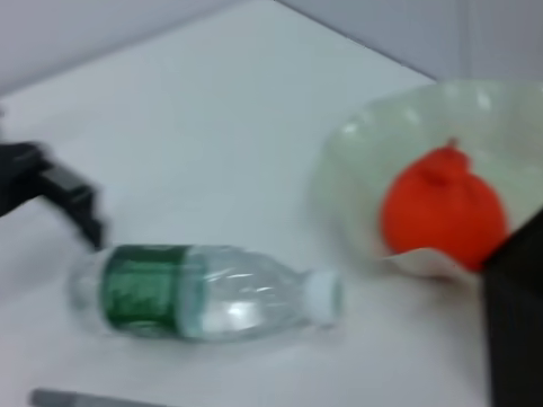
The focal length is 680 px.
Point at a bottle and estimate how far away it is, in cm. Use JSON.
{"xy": [211, 293], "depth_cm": 42.0}
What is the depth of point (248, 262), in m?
0.428
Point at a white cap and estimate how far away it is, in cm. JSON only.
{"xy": [323, 286], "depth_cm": 40.8}
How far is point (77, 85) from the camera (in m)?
0.806
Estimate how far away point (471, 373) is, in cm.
39.1
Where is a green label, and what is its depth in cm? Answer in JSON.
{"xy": [141, 279], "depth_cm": 42.7}
